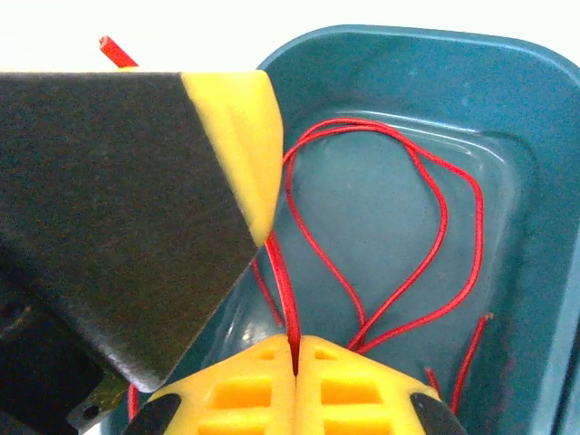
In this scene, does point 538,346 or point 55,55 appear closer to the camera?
point 538,346

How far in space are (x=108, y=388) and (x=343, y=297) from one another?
0.152 meters

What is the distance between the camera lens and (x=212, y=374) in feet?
0.232

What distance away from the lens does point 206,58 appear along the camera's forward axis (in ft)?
0.982

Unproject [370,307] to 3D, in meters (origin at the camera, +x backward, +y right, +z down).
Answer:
(-0.197, 0.044, 0.048)

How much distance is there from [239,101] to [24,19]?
496mm

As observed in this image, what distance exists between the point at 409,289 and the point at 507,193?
7.5cm

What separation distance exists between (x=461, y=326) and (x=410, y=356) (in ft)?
0.100

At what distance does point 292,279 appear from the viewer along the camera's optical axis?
0.215m

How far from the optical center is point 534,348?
0.418 ft

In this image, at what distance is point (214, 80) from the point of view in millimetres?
56

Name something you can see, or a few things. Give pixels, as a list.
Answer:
- red cable (439,239)

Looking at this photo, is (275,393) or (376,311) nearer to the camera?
(275,393)

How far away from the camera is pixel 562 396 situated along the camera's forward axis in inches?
4.43

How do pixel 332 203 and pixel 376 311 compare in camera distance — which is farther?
pixel 332 203

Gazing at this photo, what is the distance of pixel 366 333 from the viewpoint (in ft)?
0.636

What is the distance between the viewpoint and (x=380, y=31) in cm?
17.6

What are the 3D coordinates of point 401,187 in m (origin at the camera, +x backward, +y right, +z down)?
(-0.213, 0.066, -0.020)
